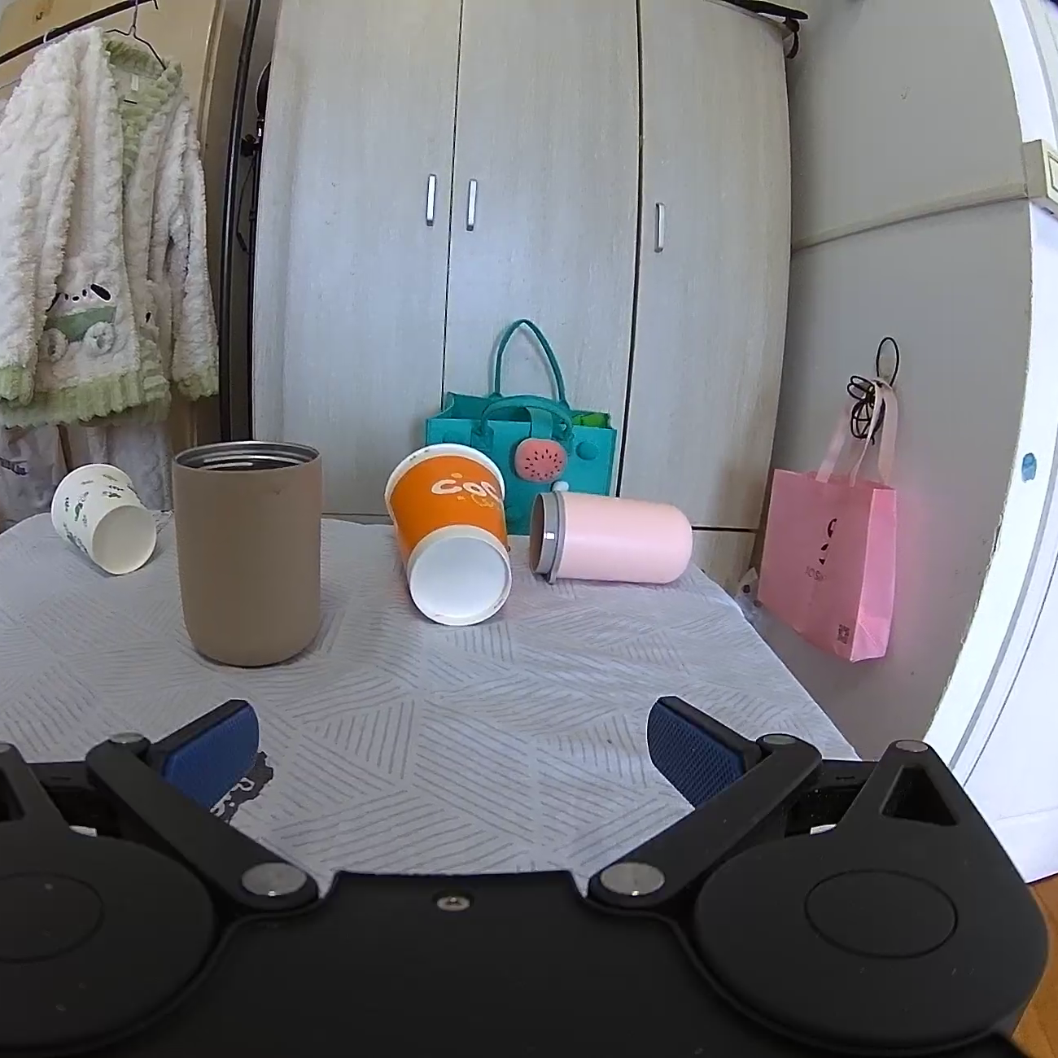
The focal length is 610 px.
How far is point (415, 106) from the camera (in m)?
0.861
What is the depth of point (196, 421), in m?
1.175
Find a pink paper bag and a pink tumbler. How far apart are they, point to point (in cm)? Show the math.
Pink paper bag: at (831, 561), depth: about 82.4 cm
Pink tumbler: at (615, 530), depth: about 40.4 cm
Difference across the image: about 49.0 cm
Depth difference = 82.4 - 40.4 = 42.0 cm
Distance = sqrt(difference across the image^2 + depth difference^2) = sqrt(49.0^2 + 42.0^2) = 64.5 cm
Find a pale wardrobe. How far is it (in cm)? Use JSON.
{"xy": [525, 243], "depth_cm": 97.3}
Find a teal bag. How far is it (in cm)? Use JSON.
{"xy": [520, 439], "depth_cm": 89.5}
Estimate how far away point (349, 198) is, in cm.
92.5
